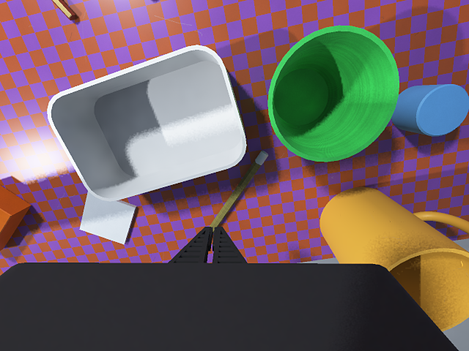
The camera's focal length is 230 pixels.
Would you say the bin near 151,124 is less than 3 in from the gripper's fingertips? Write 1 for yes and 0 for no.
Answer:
0
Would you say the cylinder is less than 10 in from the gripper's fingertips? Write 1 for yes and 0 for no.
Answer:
1
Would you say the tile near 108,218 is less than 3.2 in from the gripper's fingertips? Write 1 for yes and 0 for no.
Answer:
0
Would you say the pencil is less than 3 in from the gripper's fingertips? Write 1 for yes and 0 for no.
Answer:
0
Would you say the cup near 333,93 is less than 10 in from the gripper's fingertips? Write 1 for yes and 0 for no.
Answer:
1
